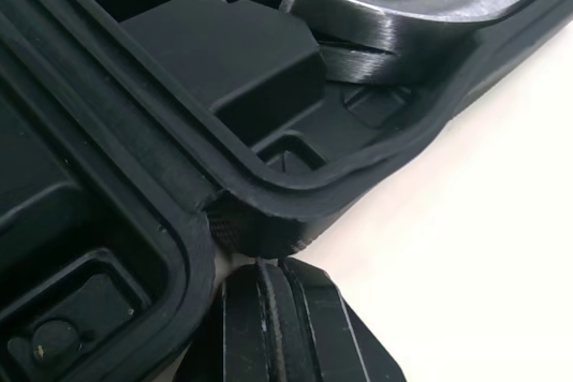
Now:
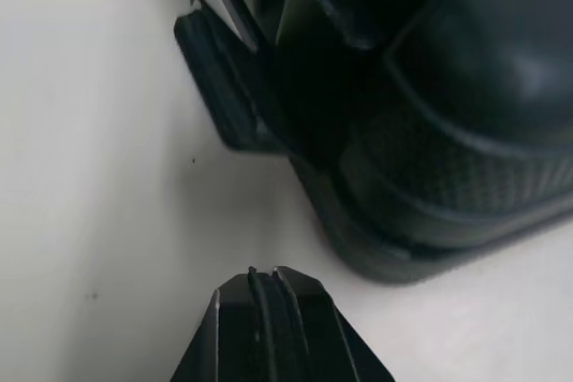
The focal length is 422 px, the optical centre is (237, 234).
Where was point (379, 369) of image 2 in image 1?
on the gripper
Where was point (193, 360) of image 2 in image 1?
on the gripper
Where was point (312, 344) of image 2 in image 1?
on the gripper
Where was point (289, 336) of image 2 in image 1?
on the gripper
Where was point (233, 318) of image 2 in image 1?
on the gripper
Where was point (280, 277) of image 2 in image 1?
on the gripper
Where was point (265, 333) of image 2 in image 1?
on the gripper
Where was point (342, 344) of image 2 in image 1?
on the gripper
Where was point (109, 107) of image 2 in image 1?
out of view
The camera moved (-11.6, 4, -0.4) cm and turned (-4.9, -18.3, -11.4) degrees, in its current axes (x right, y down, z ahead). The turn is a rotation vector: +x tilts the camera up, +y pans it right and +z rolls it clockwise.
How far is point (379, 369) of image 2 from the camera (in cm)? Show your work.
Same point in image 1: it moves with the camera, so can't triangulate
Estimated depth ≈ 6.5 cm
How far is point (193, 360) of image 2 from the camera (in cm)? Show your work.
Same point in image 1: it moves with the camera, so can't triangulate
Estimated depth ≈ 6.7 cm
